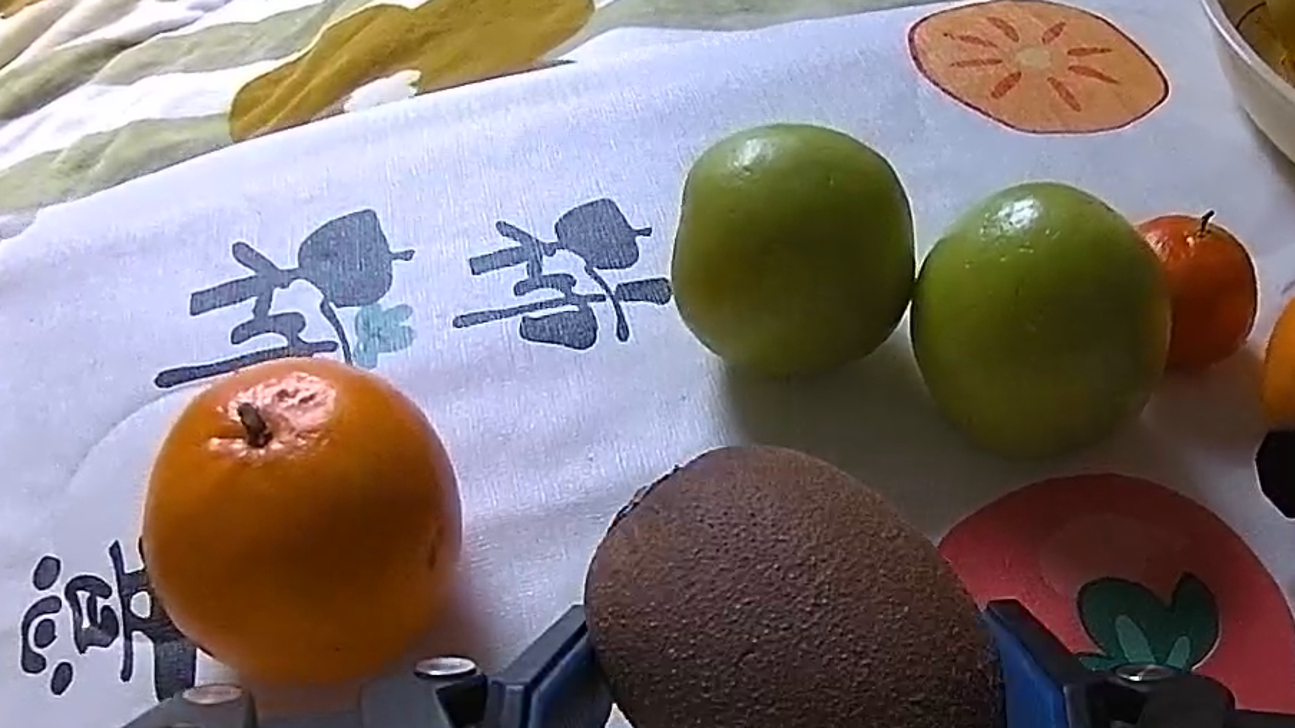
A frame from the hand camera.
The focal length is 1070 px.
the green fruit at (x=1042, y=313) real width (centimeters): 5.3
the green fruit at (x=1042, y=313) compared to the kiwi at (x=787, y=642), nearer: kiwi
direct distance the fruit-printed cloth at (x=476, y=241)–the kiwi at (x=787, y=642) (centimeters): 17.9
